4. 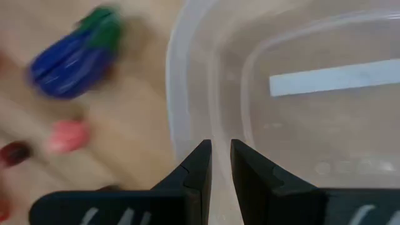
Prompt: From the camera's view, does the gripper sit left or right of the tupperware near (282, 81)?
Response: Left.

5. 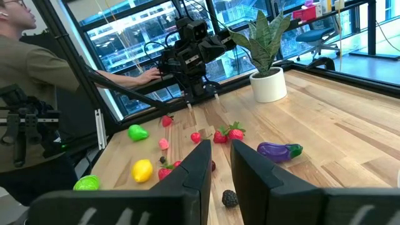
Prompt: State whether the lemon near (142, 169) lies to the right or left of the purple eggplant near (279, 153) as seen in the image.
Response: Left.

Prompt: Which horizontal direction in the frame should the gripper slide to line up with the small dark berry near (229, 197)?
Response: Right.

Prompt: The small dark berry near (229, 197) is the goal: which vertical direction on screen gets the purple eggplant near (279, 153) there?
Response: Down.

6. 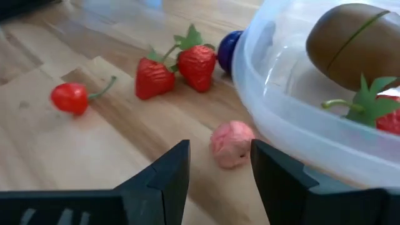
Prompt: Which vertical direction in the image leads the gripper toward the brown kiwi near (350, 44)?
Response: Up.

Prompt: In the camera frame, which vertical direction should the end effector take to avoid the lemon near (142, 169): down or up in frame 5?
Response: Up.

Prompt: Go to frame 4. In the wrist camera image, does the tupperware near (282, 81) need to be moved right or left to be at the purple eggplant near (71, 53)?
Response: Left.

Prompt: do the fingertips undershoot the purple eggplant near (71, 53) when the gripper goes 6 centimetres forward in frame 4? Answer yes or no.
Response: No.

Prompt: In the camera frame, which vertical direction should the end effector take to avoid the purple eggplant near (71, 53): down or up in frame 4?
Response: Down.

